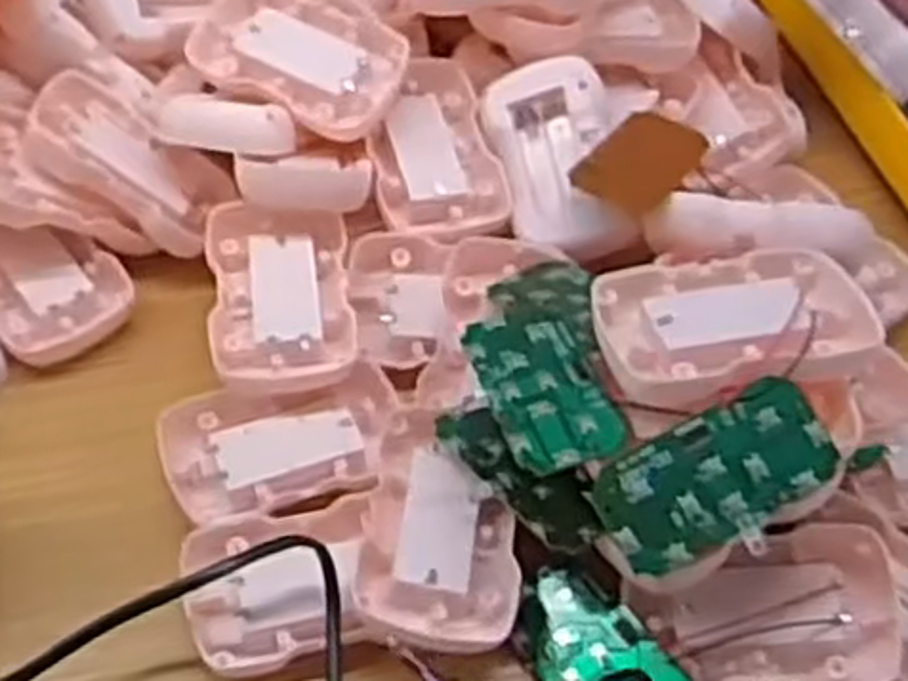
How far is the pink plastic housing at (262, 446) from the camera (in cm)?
46.1
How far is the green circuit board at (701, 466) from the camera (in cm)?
38.2
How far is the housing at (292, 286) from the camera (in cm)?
48.3
